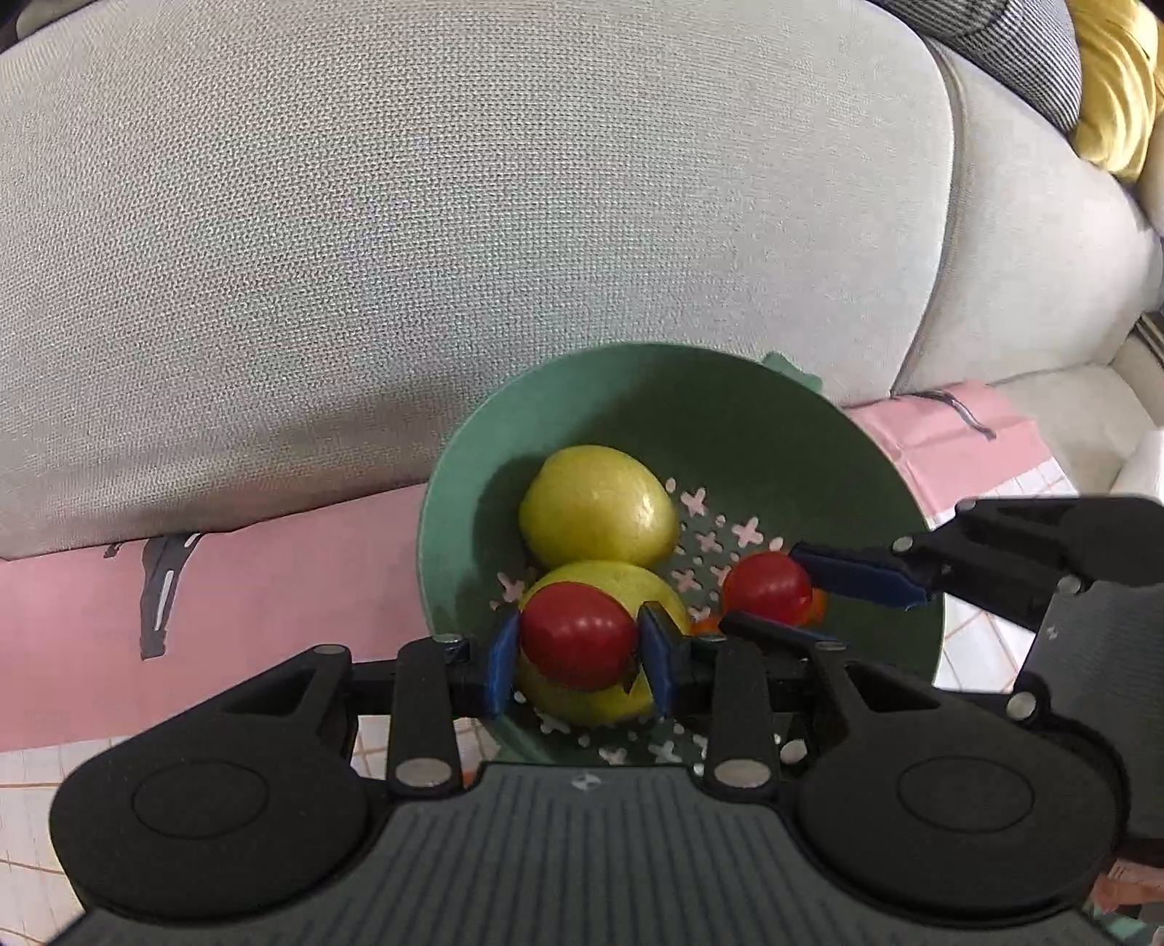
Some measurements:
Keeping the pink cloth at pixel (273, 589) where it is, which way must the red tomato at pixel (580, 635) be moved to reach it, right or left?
Left.
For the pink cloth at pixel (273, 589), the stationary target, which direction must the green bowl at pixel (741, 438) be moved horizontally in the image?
Left.
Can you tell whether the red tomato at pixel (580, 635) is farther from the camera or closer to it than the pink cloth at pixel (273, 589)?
Closer.
